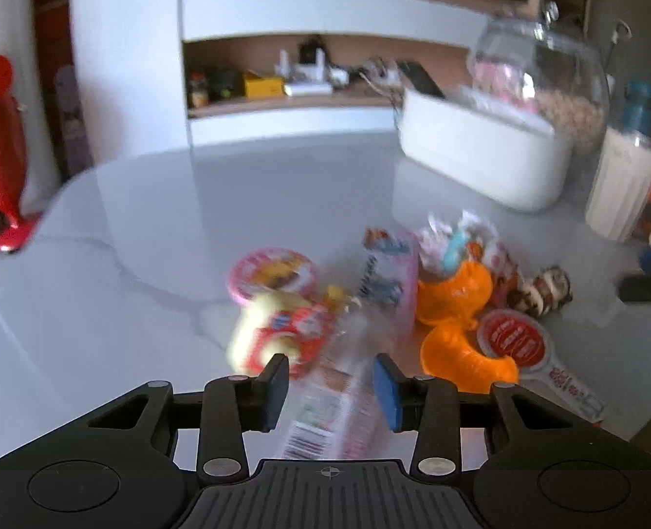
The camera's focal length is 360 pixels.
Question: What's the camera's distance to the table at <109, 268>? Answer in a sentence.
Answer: The range from the camera to the table at <109, 268> is 28.3 cm.

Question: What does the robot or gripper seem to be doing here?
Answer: Picking up or sorting small items

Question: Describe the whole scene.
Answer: A black gripper reaches over a glossy pale tabletop toward a cluster of small, colourful items, including orange plastic pieces and clear packaging. A white container, a glass jar and a bottle with a blue top stand toward the right. Behind them, assorted things sit on a shelf set into white cabinetry.

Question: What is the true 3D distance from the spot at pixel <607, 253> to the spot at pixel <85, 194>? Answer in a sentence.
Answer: In the real scene, the spot at pixel <607, 253> and the spot at pixel <85, 194> are separated by 66.2 cm, point to point.

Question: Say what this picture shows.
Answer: A black two-jaw gripper is held over a shiny, light-coloured table with a group of small colourful items on it.

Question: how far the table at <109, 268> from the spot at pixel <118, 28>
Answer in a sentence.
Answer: Measured in 3D, the distance from the table at <109, 268> to the spot at pixel <118, 28> is 153.9 cm.

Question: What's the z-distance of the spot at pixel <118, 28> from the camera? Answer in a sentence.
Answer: The spot at pixel <118, 28> appears at a camera distance of 113.9 cm.

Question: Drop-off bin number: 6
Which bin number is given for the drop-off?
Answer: The drop-off bin number is 6.

